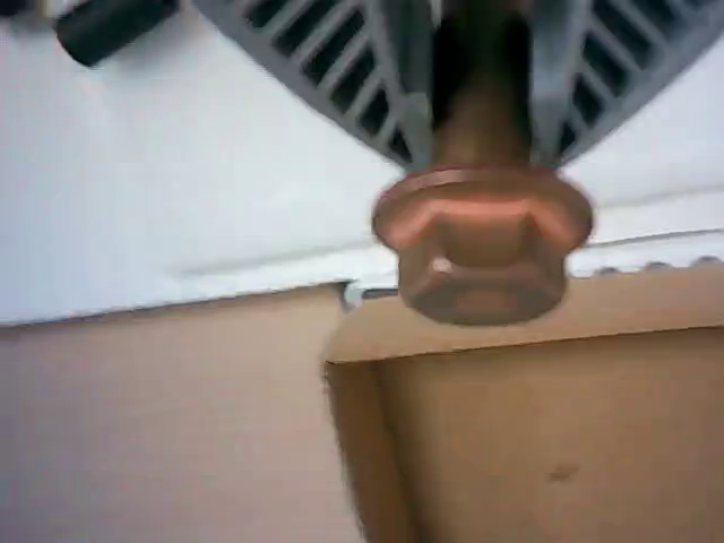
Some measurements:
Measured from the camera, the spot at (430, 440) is 30.2 centimeters away.
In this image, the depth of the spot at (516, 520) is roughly 30.0 centimeters.
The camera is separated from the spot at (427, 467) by 30.1 centimeters.
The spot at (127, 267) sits 29.9 centimeters from the camera.
